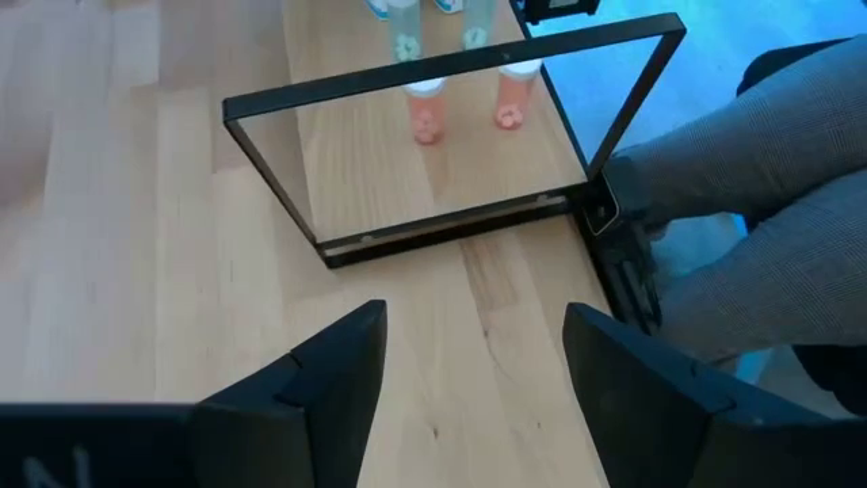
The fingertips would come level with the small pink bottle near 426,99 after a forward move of 0.201 m.
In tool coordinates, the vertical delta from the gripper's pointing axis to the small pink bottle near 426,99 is 0.049 m up.
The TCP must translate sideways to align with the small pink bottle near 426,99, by 0.018 m left.
